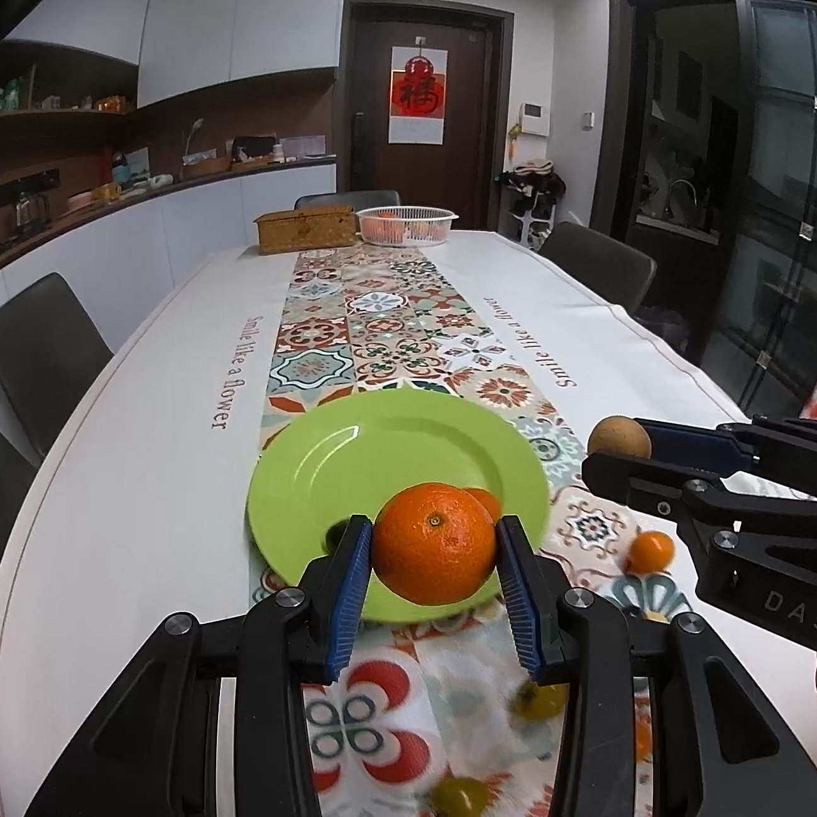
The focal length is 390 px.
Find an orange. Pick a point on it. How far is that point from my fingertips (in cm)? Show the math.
Where the fingertips would meet: pixel (432, 527), depth: about 13.1 cm
Orange: pixel (432, 537), depth: about 10.4 cm
Ahead = object depth - fingertip depth = 10.4 - 13.1 = -2.7 cm
Right of the fingertips: about 0.0 cm
Down from the fingertips: about -0.4 cm
Straight-line distance = sqrt(ahead^2 + right^2 + down^2) = sqrt((-2.7)^2 + 0.0^2 + (-0.4)^2) = 2.7 cm
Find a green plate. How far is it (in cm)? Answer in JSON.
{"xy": [338, 464], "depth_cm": 29.9}
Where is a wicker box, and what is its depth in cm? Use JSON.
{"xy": [313, 228], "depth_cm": 83.7}
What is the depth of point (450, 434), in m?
0.329
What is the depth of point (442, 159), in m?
1.941
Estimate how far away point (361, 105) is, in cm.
161.0
